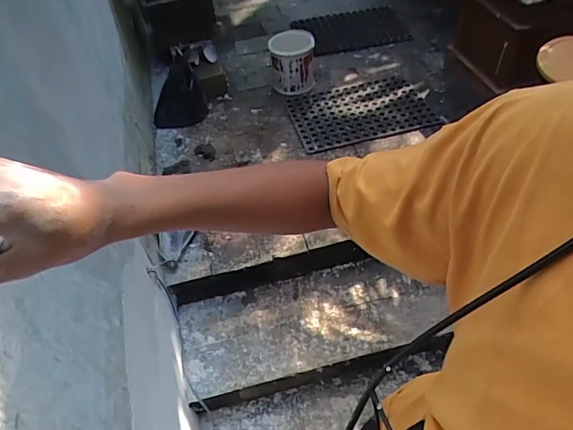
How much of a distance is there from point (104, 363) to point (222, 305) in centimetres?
68.2

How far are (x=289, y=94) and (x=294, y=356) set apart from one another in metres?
1.059

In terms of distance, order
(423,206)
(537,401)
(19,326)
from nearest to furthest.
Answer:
(537,401), (423,206), (19,326)

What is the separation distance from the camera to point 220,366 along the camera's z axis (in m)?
1.272

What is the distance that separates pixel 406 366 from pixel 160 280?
2.561 ft

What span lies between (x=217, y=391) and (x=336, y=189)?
979 millimetres

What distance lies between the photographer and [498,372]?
27.6cm

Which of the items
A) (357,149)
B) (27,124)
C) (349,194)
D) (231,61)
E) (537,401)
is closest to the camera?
(537,401)

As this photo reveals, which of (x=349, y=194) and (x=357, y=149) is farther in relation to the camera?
(x=357, y=149)

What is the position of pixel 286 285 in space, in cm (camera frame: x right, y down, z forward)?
(0.0, 22.6, 142.3)

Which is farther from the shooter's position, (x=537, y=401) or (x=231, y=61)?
(x=231, y=61)

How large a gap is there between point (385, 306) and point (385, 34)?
140.1 centimetres

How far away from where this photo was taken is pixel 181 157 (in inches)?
66.13

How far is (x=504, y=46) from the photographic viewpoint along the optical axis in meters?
1.628

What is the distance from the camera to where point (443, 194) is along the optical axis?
0.330 m

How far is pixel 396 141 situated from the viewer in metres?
1.642

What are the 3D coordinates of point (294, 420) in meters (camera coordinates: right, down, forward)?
(0.022, 0.597, 1.296)

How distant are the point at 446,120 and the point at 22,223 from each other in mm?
1698

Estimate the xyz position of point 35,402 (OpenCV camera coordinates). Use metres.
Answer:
(-0.279, 0.209, 0.497)

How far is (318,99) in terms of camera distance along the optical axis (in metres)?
1.817

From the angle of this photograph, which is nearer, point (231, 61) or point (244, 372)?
point (244, 372)

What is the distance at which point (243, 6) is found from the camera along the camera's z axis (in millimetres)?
2464

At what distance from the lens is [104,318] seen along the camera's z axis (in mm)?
775
